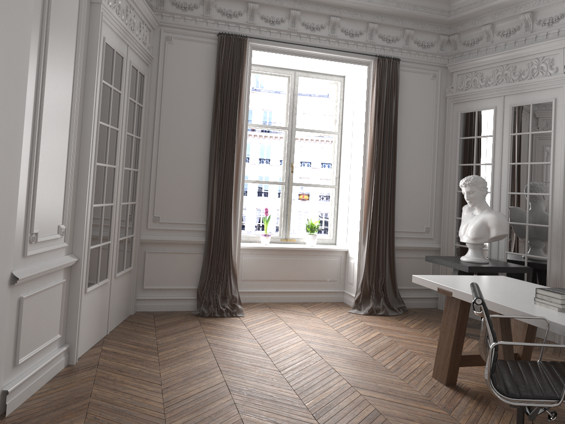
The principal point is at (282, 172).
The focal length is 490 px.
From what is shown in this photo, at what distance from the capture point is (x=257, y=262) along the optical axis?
6.01 meters

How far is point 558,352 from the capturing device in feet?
15.2

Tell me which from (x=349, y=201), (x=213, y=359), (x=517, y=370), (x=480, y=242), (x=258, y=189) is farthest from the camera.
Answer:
(x=258, y=189)

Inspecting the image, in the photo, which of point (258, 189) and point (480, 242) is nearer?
point (480, 242)

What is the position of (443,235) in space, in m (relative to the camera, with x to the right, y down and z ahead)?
(2.05, 0.80, 6.23)

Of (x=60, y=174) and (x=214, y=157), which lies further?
(x=214, y=157)

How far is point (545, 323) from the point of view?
2686 mm

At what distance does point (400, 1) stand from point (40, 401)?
541cm

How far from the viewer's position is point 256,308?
18.7 ft

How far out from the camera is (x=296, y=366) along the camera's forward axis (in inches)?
151

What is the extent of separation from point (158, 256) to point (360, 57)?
11.1ft

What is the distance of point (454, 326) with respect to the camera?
357 centimetres

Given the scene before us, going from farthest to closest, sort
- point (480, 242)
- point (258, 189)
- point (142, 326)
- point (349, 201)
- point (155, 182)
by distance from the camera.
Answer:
point (258, 189)
point (349, 201)
point (155, 182)
point (480, 242)
point (142, 326)

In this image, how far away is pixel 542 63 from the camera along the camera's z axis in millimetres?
5277

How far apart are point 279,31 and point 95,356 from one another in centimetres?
394

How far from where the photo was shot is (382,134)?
19.6 ft

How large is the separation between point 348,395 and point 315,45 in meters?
3.99

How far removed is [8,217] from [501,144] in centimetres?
503

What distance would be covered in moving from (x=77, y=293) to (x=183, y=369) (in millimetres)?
972

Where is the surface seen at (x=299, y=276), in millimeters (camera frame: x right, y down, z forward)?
(212, 1318, 6158)

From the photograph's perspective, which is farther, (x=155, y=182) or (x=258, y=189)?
(x=258, y=189)

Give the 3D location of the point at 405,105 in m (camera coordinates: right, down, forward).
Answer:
(1.57, -0.85, 6.25)

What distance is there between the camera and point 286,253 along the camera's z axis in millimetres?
6118
